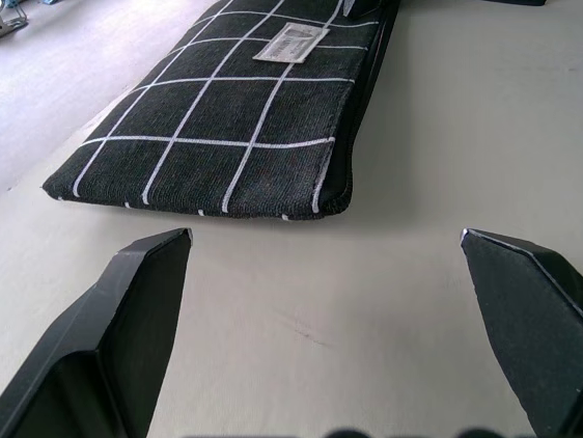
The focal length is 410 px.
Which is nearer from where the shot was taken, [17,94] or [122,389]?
[122,389]

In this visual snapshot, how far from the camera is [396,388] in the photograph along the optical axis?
114mm

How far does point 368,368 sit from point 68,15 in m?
0.393

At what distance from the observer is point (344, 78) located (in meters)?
0.186

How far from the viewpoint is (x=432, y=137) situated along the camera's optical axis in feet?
0.579

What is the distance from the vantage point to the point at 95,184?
0.168 meters

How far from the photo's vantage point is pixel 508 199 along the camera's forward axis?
14.8cm

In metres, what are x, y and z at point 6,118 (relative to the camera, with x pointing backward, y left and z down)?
(-0.258, 0.181, -0.064)

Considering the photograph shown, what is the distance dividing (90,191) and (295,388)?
11.5 cm

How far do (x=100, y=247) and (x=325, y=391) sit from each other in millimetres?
111

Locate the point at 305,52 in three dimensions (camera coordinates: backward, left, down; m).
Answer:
(-0.208, -0.007, -0.085)

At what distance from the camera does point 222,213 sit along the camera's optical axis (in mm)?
150

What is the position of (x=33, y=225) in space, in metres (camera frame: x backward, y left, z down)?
(-0.187, 0.119, 0.003)

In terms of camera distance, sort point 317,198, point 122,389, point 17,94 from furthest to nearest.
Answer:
point 17,94 → point 317,198 → point 122,389

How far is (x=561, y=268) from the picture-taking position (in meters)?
0.073

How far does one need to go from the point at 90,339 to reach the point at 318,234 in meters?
0.103

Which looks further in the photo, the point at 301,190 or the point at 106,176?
the point at 106,176

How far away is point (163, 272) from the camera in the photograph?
83mm

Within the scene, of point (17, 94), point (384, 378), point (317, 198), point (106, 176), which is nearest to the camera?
point (384, 378)

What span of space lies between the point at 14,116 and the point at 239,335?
226 millimetres

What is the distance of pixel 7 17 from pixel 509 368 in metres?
0.456

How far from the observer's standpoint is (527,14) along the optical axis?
229mm

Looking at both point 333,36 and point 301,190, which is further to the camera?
point 333,36
